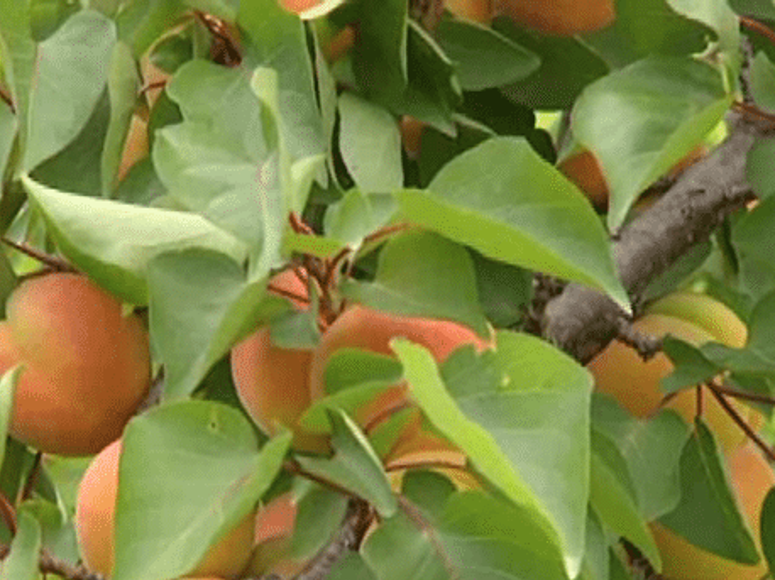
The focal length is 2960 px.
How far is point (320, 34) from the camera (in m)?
0.850
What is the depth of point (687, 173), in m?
0.937
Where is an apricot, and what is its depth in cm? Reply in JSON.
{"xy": [68, 364], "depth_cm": 84.7}
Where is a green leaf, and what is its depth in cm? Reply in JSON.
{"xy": [516, 425], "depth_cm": 72.8}
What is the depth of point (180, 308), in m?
0.764
